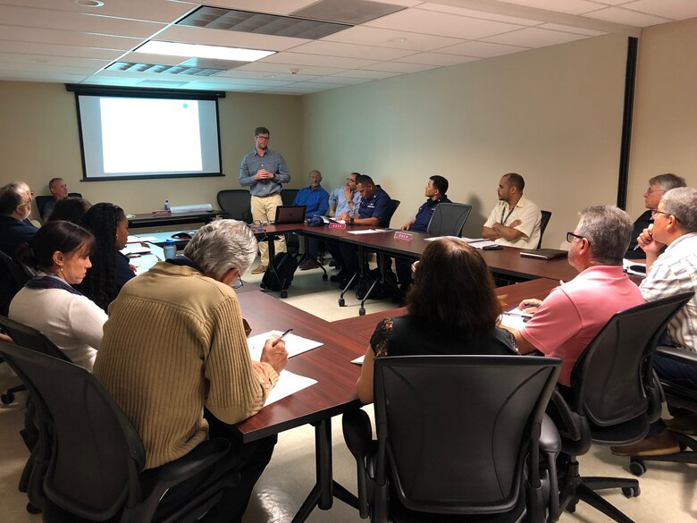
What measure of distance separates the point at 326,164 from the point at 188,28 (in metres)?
4.42

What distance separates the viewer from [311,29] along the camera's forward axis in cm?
401

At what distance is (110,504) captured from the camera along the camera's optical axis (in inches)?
52.8

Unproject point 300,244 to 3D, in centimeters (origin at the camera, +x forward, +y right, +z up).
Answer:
(772, -70, 25)

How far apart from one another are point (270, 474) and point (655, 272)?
1865 mm

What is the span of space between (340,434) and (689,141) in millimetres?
3462

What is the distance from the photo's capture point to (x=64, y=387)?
4.22 feet

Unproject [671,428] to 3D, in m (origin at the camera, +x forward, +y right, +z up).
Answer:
(2.50, 1.54, -0.80)

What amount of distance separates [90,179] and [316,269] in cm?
334

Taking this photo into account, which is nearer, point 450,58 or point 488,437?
point 488,437

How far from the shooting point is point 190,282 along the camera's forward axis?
1441mm

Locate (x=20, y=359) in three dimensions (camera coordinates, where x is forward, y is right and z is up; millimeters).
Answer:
(1302, -812, -244)

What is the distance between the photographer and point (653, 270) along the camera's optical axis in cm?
219

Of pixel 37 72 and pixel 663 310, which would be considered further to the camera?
pixel 37 72

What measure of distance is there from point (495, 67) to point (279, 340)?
14.9 feet

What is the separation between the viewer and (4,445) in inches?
104

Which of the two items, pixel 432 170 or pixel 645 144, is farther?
pixel 432 170

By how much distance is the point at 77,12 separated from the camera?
133 inches

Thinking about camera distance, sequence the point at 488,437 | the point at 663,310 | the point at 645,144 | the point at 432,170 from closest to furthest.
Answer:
the point at 488,437, the point at 663,310, the point at 645,144, the point at 432,170

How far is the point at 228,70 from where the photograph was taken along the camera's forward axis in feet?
19.0

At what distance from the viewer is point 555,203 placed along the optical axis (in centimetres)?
504

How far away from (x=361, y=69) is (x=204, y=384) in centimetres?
520

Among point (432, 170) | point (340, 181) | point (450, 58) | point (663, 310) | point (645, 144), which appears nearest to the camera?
point (663, 310)
